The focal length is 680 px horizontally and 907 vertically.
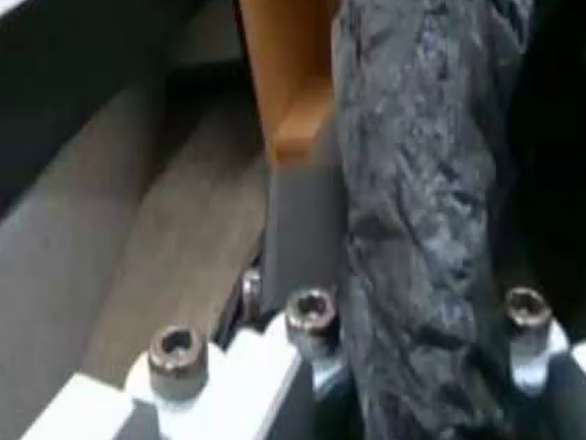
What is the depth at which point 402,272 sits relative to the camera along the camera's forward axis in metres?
0.098

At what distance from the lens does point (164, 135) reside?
45.57 inches

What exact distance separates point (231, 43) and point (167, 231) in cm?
38.8

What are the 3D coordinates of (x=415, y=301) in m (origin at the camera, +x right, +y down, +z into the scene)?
(0.017, 0.008, 0.096)

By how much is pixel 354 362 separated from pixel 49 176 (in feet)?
2.046

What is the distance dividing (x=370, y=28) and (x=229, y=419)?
58 millimetres

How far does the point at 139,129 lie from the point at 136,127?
12 millimetres

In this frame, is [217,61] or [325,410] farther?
[217,61]

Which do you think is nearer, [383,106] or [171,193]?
[383,106]

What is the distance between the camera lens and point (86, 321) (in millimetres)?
761

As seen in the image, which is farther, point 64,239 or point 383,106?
point 64,239

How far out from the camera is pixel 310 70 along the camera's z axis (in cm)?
103.2

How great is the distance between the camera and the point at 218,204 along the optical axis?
0.942 metres

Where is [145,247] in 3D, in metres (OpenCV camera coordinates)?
(-0.193, 0.026, 0.900)

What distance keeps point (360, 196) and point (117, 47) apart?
26.46 inches

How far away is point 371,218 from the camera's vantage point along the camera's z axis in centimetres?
10.4

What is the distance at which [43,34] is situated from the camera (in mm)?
604

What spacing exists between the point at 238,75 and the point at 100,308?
0.534m

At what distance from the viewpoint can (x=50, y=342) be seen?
0.663 metres

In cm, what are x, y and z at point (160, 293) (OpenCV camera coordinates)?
(-15.6, 6.4, 81.6)

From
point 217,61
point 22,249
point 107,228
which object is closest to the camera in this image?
point 22,249

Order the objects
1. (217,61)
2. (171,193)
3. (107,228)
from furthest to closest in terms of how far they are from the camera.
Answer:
1. (217,61)
2. (171,193)
3. (107,228)

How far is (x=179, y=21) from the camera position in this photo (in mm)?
880
